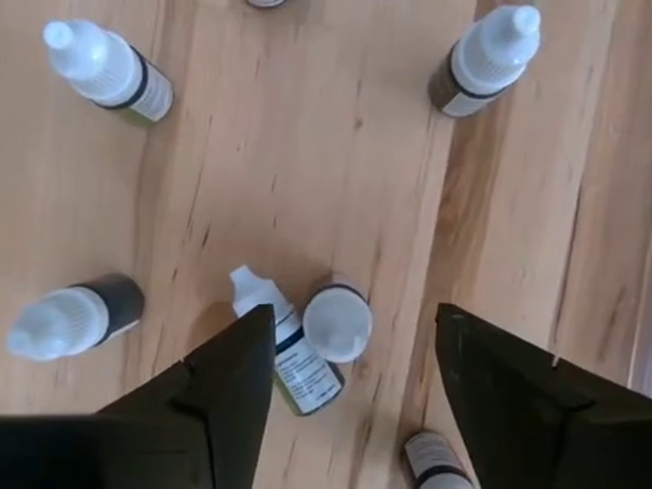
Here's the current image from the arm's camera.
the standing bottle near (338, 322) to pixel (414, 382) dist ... 52 mm
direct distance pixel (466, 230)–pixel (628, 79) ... 71 mm
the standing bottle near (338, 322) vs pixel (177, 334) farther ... Pixel (177, 334)
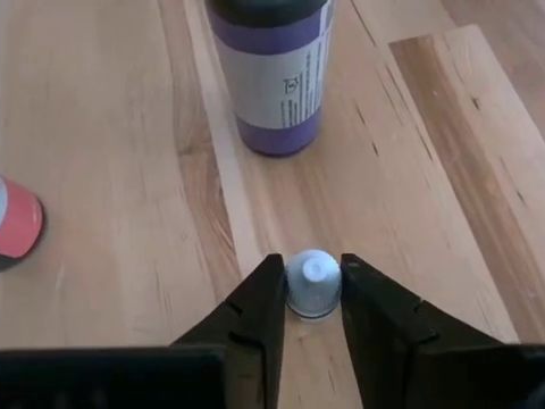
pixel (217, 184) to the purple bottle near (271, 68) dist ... 60 mm
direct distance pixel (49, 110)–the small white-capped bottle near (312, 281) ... 148 mm
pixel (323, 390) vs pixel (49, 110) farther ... Pixel (49, 110)
